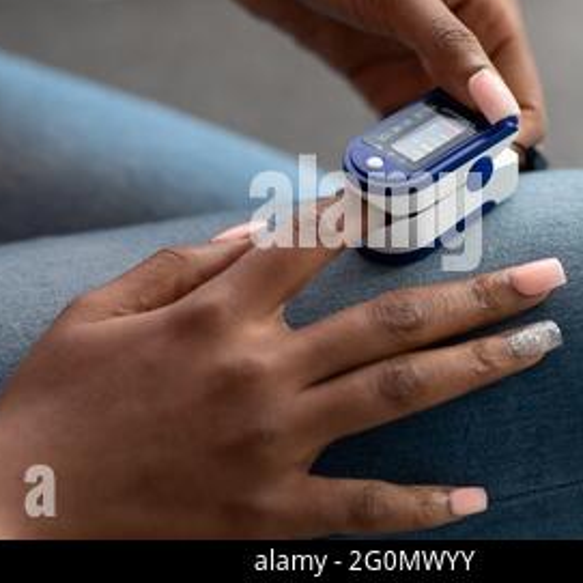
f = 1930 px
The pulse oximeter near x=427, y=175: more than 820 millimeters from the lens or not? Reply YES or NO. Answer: NO
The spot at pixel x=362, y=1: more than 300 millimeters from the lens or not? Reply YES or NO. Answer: YES
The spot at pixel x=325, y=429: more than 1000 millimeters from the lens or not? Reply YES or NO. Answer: NO
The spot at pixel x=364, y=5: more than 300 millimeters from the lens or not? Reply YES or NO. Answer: YES
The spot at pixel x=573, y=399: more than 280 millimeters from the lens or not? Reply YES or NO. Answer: YES
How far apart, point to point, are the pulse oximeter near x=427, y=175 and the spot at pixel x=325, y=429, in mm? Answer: 73 millimeters
